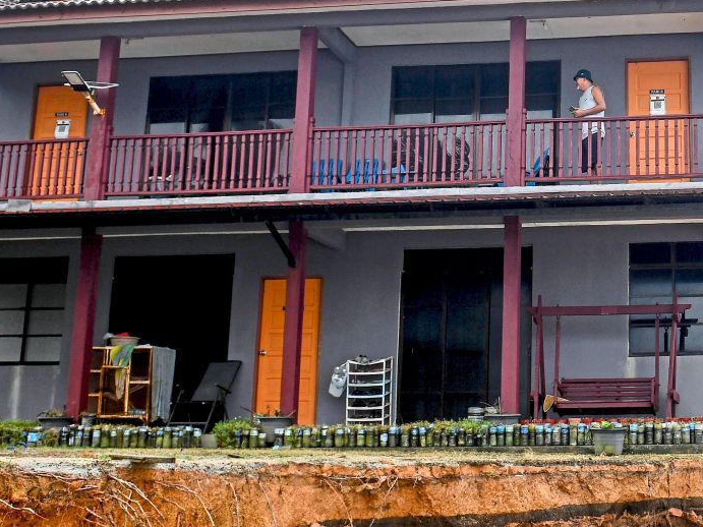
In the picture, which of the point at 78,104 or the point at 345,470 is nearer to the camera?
the point at 345,470

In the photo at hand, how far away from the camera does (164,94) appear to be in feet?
52.6

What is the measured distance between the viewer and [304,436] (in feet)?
37.8

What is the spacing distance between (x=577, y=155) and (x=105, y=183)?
6.20m

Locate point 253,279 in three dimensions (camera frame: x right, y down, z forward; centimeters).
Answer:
(-133, 22, 1497)

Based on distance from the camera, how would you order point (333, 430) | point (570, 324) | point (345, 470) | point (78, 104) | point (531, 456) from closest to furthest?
1. point (345, 470)
2. point (531, 456)
3. point (333, 430)
4. point (570, 324)
5. point (78, 104)

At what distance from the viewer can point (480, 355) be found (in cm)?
1394

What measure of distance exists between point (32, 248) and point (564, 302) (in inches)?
302

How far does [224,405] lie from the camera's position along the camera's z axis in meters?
14.5

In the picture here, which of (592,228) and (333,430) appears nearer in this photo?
(333,430)

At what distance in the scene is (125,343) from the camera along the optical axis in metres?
13.7

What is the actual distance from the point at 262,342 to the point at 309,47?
398 centimetres

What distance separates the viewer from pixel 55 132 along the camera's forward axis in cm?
1617

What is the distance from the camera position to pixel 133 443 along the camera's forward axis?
12.5 m

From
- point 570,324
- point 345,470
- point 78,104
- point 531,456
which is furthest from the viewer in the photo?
point 78,104

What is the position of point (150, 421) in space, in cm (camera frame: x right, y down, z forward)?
(-246, 195, 1354)

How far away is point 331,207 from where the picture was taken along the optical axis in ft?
43.9

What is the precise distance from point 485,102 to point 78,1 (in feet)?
18.1

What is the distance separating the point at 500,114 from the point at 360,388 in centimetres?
423

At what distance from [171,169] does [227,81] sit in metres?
1.89

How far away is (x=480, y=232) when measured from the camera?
46.9ft

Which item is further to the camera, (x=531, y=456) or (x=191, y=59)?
(x=191, y=59)

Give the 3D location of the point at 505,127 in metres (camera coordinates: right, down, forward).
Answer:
(1.95, -1.73, 13.56)
